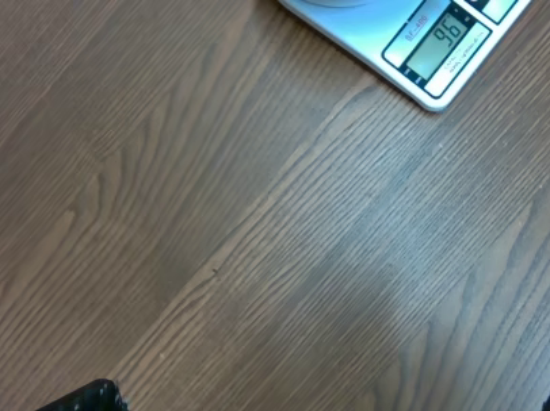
**Checking: how far is the scale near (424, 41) from my camera right now? Tell me briefly.**
Maybe 0.329 m.

**side-to-side offset of the scale from fingertips
Answer in a sentence.**
It comes to 0.066 m to the right.

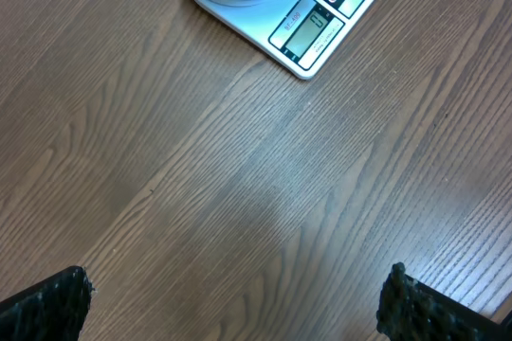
**Checking: how far is the white scale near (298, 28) from my camera right now? Tell me briefly.**
Maybe 0.328 m.

**side-to-side offset of the white scale from fingertips
Answer in a sentence.**
It comes to 0.066 m to the right.

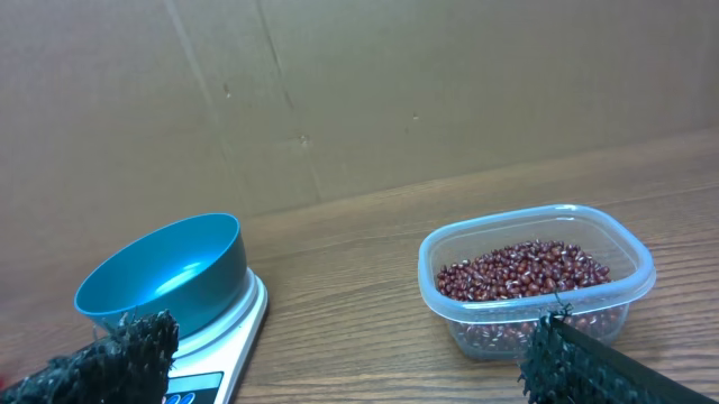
**Checking: how far is the blue bowl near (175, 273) from my camera right now? Tell me briefly.**
Maybe 0.445 m.

**side-to-side offset of the blue bowl from fingertips
Answer in a sentence.**
It comes to 0.223 m to the left.

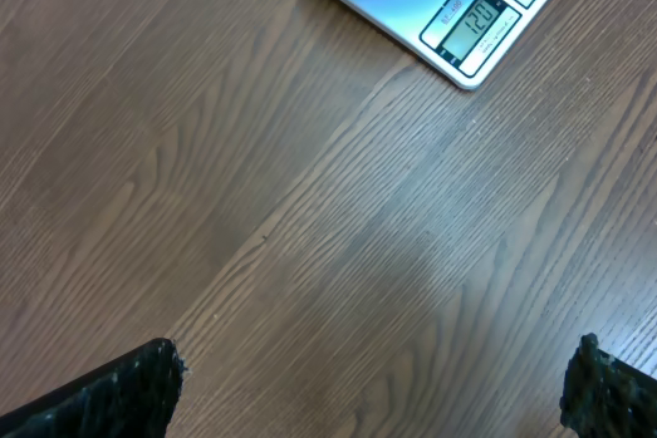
**Checking: how far is the scale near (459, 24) from my camera right now? Tell me briefly.**
Maybe 0.329 m.

**side-to-side offset of the scale from fingertips
Answer in a sentence.**
It comes to 0.068 m to the right.

